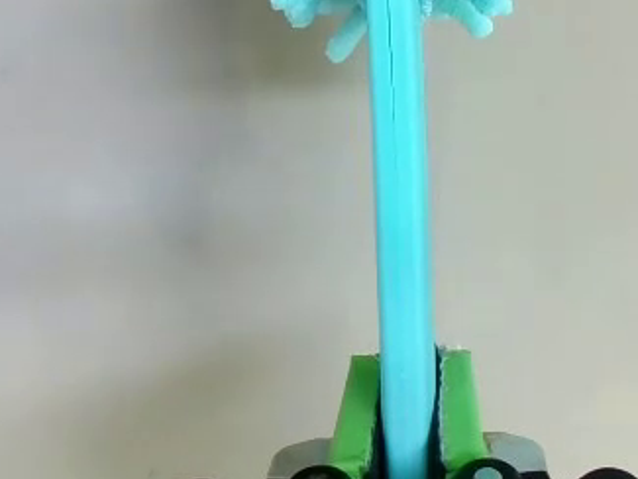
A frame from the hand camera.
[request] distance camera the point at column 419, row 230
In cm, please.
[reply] Roughly 12.7cm
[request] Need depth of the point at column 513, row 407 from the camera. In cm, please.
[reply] Roughly 29.3cm
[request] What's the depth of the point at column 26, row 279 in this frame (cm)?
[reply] Roughly 22.2cm
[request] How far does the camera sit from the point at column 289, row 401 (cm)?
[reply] Roughly 25.7cm
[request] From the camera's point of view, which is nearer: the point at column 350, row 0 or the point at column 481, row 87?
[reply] The point at column 350, row 0
